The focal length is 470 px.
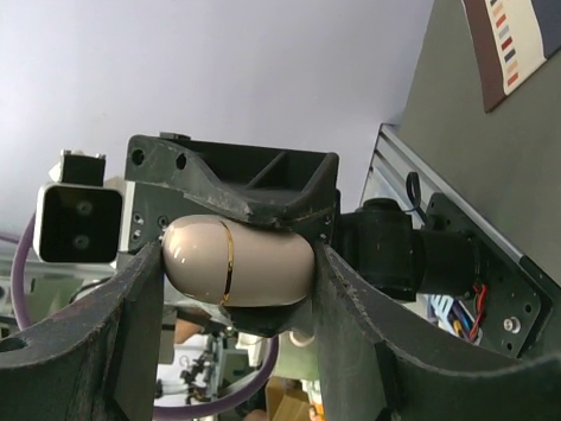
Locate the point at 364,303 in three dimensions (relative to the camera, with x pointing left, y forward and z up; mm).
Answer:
(-17, 97, -19)

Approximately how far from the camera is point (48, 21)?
22.66 inches

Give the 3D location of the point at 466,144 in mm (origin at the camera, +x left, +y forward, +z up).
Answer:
(-197, 499, 71)

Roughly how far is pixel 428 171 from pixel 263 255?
0.48 meters

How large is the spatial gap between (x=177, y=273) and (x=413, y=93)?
0.57m

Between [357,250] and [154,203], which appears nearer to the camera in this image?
[154,203]

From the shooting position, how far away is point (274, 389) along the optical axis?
2503 mm

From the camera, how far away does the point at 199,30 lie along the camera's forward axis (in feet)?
2.01

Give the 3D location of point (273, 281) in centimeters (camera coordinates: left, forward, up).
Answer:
(0.2, 13.4, -2.0)

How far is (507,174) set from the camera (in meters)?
0.43

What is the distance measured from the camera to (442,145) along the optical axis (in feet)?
1.79

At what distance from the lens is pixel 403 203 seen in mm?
631

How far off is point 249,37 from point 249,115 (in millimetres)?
111

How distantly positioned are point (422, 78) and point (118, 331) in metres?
0.60

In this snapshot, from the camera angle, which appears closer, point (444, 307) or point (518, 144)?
point (518, 144)

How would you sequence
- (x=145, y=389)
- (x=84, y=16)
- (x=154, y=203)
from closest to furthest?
(x=145, y=389)
(x=154, y=203)
(x=84, y=16)

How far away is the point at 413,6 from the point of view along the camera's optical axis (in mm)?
637

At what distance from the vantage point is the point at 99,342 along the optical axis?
0.07m

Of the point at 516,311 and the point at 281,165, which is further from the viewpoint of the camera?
the point at 516,311

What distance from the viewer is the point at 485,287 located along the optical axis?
435mm

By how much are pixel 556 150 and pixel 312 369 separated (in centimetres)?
60.5

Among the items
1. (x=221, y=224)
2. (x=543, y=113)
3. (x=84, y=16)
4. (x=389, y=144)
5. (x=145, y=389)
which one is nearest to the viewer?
(x=145, y=389)
